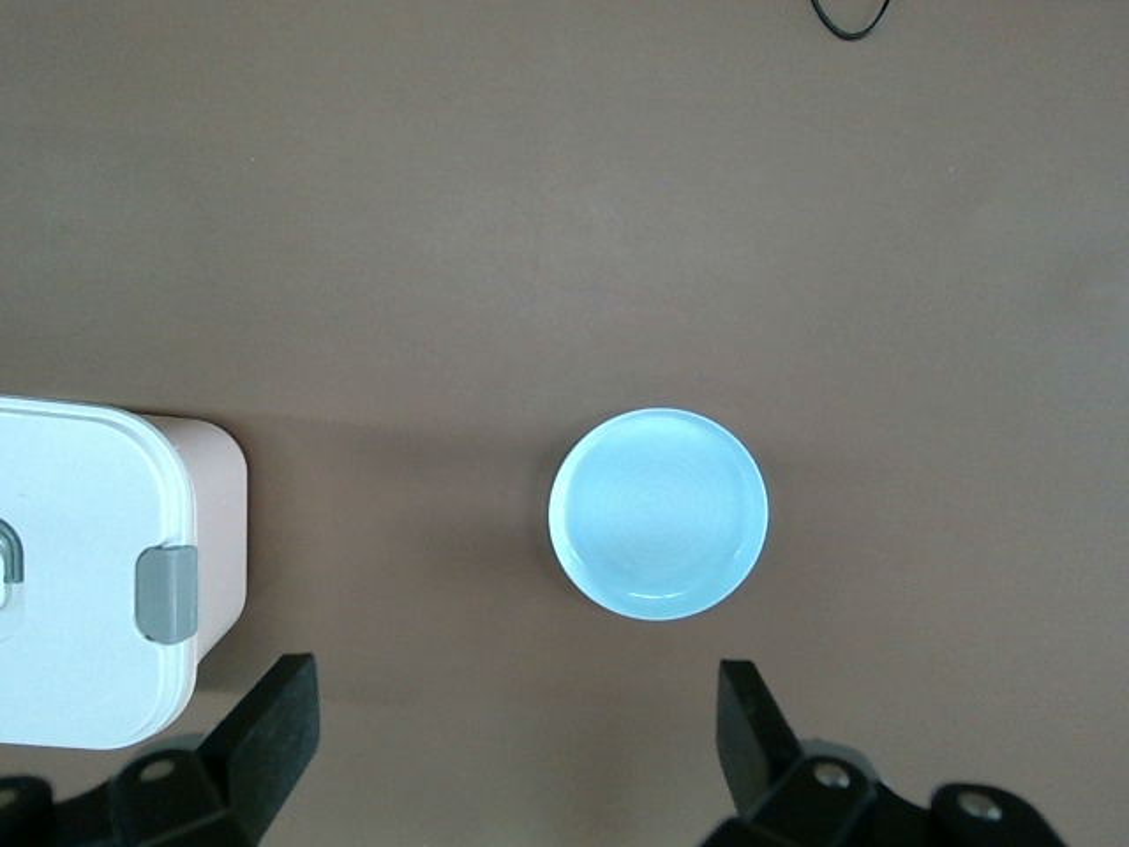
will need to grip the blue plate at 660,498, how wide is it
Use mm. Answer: About 182 mm.
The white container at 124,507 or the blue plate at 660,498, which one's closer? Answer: The white container.
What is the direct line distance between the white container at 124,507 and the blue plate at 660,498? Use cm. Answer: About 39.6 cm.
